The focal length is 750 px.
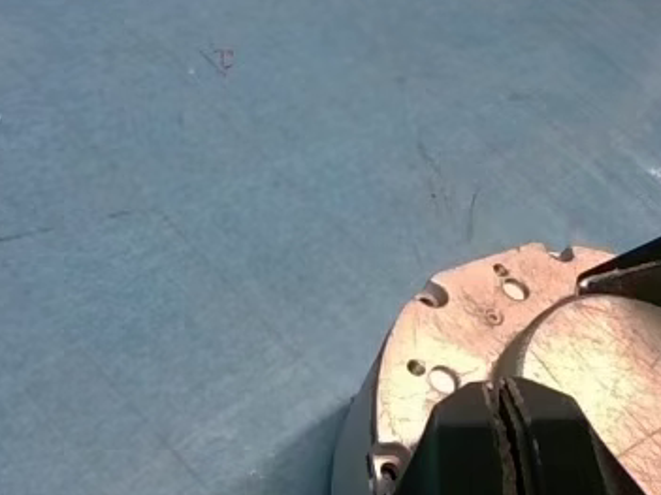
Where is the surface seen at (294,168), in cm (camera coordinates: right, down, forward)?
(-0.9, -2.1, 20.4)

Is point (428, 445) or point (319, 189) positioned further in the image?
point (319, 189)

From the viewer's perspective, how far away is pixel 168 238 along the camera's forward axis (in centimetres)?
17.5

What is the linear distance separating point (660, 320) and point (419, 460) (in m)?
0.072

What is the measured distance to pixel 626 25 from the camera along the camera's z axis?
1.120 feet

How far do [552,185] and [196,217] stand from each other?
0.392 ft

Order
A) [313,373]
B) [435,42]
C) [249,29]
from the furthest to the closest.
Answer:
[435,42], [249,29], [313,373]

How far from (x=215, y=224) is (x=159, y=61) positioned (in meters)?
0.060

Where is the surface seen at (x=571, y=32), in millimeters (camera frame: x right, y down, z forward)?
(104, -93, 317)

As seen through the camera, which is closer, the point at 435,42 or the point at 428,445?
the point at 428,445

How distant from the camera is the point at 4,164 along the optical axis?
0.174 m

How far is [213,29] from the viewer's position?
233 millimetres

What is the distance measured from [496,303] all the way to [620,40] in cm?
24.9

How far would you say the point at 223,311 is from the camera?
0.544ft

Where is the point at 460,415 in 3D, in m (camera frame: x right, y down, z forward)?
(0.014, 0.019, 0.081)

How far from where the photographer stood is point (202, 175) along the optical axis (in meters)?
0.191

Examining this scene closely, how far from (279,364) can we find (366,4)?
16.0 cm

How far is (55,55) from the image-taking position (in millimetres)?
203

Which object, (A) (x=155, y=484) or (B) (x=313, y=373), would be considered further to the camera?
(B) (x=313, y=373)

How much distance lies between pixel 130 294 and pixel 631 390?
0.336ft

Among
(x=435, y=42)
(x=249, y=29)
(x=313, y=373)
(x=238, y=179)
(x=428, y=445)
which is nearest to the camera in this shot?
(x=428, y=445)

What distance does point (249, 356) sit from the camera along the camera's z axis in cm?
16.0

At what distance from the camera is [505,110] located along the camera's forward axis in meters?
0.259
